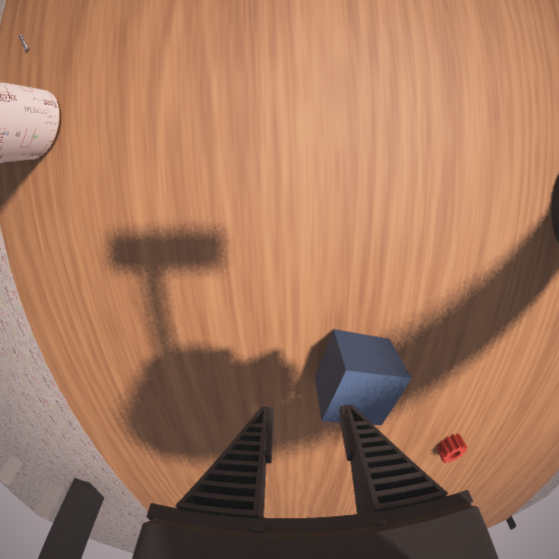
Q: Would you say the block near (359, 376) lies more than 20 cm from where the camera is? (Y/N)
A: N
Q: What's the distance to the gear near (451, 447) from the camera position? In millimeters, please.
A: Estimated at 246 mm.
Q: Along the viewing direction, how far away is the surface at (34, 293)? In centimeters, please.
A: It's roughly 19.2 cm from the lens.
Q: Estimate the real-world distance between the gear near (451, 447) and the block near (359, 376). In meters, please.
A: They're about 0.214 m apart.
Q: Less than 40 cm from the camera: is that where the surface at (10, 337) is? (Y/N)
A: N
